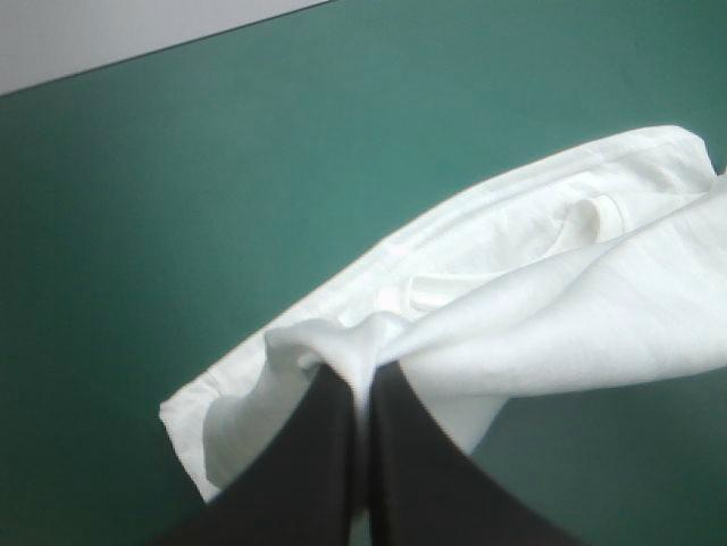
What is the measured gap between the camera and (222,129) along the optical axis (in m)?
0.409

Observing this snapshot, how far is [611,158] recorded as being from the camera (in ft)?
1.371

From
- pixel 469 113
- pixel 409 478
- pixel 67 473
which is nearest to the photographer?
pixel 409 478

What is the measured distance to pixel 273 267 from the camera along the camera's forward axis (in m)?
0.377

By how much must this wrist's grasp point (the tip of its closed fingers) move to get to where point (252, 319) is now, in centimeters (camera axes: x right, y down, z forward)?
(-7.0, 1.6, 24.3)

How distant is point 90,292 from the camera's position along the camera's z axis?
14.10 inches

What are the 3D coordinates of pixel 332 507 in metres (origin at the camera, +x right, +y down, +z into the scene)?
(-0.003, 0.030, 0.065)

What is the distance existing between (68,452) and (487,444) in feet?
0.815

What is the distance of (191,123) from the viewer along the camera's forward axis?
408mm

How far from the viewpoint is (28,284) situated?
1.167 ft

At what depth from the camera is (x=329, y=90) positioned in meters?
0.431

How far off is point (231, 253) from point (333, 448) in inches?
12.17

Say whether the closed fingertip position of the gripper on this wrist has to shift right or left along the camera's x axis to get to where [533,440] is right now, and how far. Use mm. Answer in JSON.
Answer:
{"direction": "right", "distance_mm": 109}

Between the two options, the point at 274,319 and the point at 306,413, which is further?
the point at 274,319

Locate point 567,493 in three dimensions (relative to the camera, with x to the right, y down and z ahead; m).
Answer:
(0.128, 0.153, 0.349)

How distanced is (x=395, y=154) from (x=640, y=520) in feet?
0.941

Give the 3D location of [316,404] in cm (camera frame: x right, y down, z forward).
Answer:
(-0.7, 2.6, 9.3)

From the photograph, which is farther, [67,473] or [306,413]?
[67,473]

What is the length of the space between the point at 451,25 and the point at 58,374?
384mm

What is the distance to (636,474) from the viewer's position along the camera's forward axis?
0.358 m

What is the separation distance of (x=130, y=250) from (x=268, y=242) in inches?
3.52

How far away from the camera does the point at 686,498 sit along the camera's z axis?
35.7 cm

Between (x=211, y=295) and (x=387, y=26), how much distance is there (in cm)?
25.8

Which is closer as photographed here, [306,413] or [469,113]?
[306,413]

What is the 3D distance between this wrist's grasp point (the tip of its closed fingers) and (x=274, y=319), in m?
0.252

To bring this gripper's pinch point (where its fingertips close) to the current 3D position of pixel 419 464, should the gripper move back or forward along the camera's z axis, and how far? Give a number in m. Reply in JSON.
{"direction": "back", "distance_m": 0.044}

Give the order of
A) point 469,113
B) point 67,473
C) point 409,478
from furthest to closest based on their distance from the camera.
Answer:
point 469,113 → point 67,473 → point 409,478
